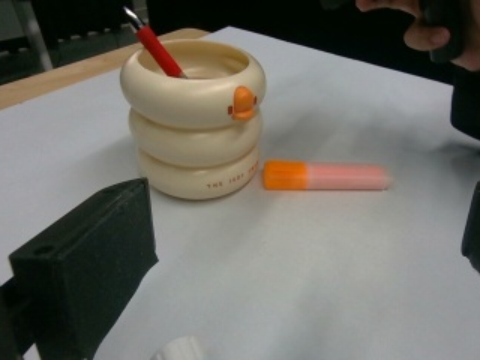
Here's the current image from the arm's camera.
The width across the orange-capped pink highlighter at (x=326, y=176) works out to 0.9 inches.
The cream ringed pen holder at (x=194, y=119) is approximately 3.8 inches in width.
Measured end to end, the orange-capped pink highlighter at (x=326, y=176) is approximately 4.5 inches.
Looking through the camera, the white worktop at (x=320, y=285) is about 8.5 inches away.
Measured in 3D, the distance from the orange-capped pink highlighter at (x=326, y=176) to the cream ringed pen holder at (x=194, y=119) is 5.0 inches.
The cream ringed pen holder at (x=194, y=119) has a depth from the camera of 8.2 inches.
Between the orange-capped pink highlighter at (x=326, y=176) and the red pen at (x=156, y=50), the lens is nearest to the red pen.
